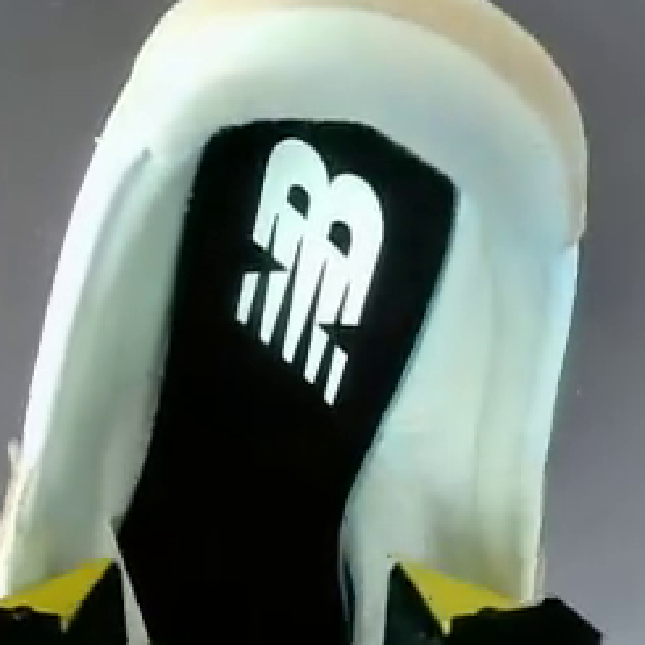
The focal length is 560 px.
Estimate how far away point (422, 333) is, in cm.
12.1
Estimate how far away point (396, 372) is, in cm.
12.6
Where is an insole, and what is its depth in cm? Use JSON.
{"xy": [314, 227], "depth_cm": 12.0}
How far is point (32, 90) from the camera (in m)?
0.151
